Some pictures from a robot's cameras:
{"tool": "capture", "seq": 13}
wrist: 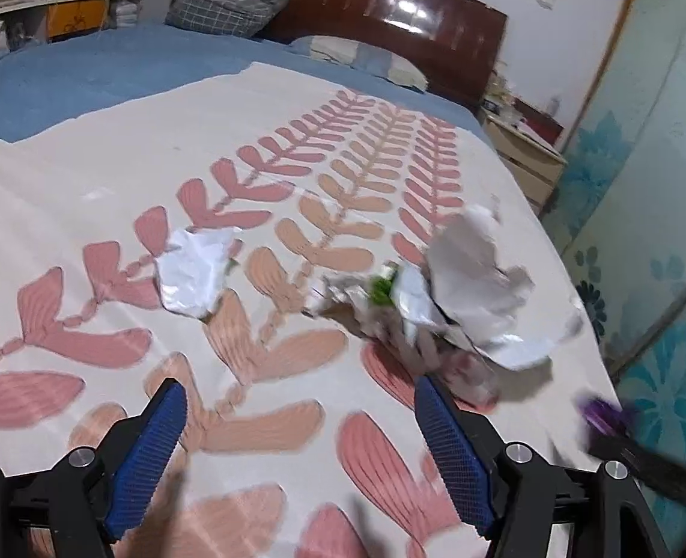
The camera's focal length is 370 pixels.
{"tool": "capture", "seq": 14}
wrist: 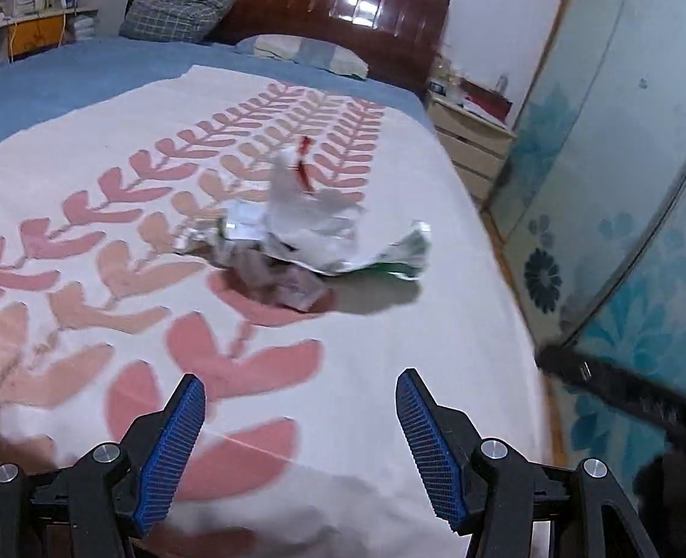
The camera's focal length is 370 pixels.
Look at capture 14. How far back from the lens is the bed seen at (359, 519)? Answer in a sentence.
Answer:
The estimated depth of the bed seen at (359, 519) from the camera is 17.2 cm.
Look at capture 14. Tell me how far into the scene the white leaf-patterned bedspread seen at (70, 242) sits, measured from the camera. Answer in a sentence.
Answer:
The z-distance from the camera to the white leaf-patterned bedspread seen at (70, 242) is 28.0 cm.
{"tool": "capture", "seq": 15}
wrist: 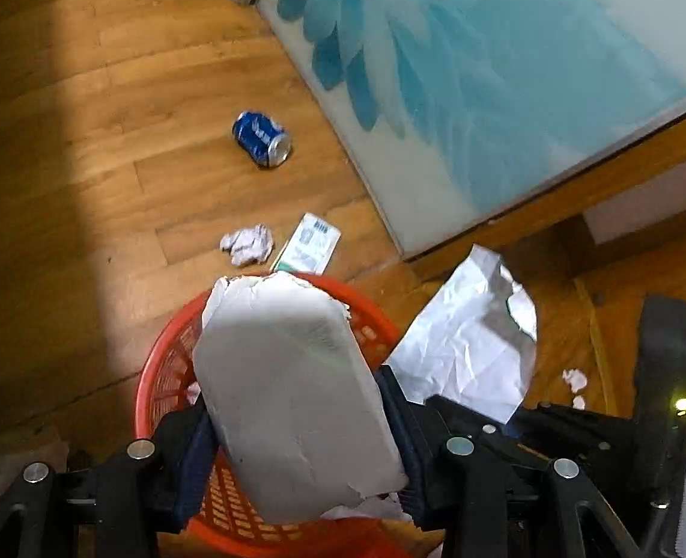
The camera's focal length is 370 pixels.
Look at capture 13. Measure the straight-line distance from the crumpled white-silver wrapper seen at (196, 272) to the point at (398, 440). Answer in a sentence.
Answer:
The distance of the crumpled white-silver wrapper seen at (196, 272) from the point at (398, 440) is about 18.6 cm.
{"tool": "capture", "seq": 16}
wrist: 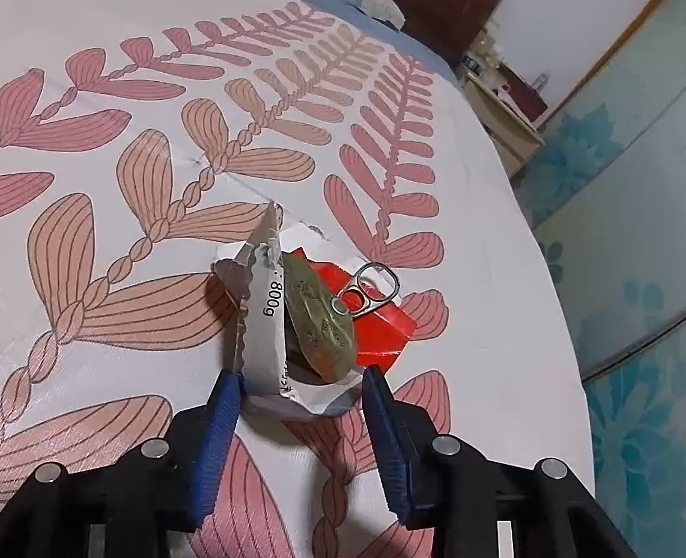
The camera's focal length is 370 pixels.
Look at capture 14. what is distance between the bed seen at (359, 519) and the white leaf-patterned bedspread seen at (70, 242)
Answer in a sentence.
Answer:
distance from the bed seen at (359, 519) to the white leaf-patterned bedspread seen at (70, 242) is roughly 33.3 cm
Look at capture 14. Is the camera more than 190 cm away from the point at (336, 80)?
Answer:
No
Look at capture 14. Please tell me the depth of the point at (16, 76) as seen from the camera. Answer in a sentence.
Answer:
The range from the camera to the point at (16, 76) is 70.1 cm.
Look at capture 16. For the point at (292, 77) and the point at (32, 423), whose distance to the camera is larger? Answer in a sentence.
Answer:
Of the pair the point at (292, 77) and the point at (32, 423), the one farther out is the point at (292, 77).
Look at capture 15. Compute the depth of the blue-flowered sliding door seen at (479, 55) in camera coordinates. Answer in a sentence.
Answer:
From the lens, the blue-flowered sliding door seen at (479, 55) is about 40.6 cm away.
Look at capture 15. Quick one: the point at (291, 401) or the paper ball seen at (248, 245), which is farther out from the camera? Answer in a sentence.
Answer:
Between the point at (291, 401) and the paper ball seen at (248, 245), the one that lies farther from the camera is the paper ball seen at (248, 245).
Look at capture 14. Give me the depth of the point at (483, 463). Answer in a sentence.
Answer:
The point at (483, 463) has a depth from the camera of 7.3 cm.
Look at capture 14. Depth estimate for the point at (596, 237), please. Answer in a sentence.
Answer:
The point at (596, 237) is at a depth of 105.8 cm.
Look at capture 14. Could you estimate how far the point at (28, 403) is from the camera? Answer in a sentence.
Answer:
Along the camera's viewing axis, the point at (28, 403) is 14.7 cm out.
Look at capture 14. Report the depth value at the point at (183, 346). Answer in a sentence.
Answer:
Judging by eye, the point at (183, 346) is 22.4 cm from the camera.
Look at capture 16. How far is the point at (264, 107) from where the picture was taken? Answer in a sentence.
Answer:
The z-distance from the camera to the point at (264, 107) is 28.1 cm.
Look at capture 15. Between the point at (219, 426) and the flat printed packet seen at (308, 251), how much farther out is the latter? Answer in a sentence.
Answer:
Seen from the camera, the flat printed packet seen at (308, 251) lies further off than the point at (219, 426) by about 53.2 cm.
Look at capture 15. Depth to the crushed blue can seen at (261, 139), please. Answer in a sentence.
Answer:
Along the camera's viewing axis, the crushed blue can seen at (261, 139) is 59.0 cm out.
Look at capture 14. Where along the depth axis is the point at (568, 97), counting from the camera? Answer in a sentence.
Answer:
The depth at the point at (568, 97) is 138.6 cm.
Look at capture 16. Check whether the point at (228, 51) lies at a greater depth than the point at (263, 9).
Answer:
No
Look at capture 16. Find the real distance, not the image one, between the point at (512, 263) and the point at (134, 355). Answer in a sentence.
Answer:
The estimated distance from the point at (134, 355) to the point at (512, 263) is 34.1 cm.
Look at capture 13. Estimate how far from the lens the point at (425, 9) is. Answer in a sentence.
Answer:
In camera coordinates, the point at (425, 9) has a depth of 150.3 cm.
